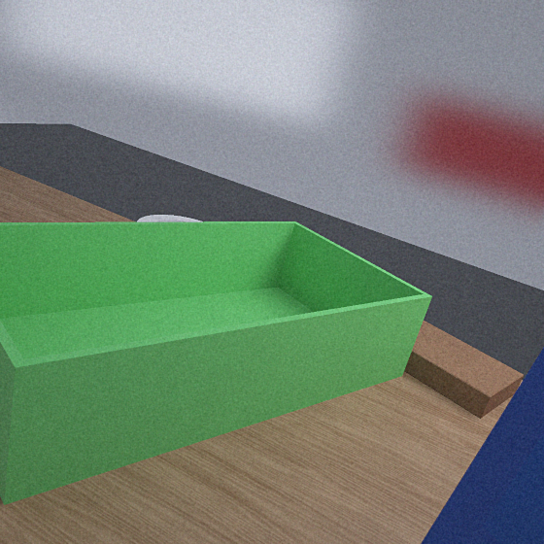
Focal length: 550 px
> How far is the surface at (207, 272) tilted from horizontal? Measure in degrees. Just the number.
90
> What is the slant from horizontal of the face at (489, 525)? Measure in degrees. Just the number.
77
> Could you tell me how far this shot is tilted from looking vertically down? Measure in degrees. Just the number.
69
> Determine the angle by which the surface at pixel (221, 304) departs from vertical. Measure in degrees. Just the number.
90
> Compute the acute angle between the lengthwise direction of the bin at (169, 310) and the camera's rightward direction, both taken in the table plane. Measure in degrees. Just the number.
40
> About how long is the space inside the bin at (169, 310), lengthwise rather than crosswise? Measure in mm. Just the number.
366
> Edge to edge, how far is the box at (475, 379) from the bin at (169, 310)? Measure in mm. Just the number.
5
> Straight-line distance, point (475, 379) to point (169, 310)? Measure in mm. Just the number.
310
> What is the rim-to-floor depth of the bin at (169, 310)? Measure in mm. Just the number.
85
